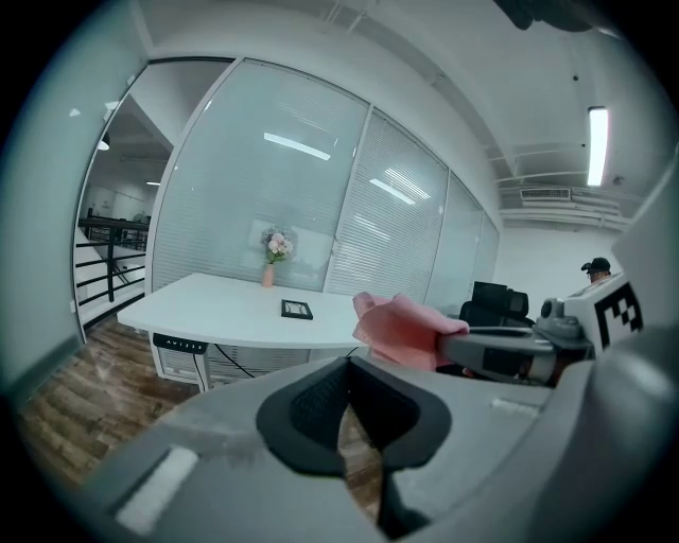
**At which pixel can you see the cloth, and how far away, in cm?**
(x=401, y=331), 14.6 cm

**camera to pixel (x=286, y=247) distance pls
Report lengths in cm.**
76.6

**Quick one: depth of pixel (x=392, y=322), in cm?**
14.7

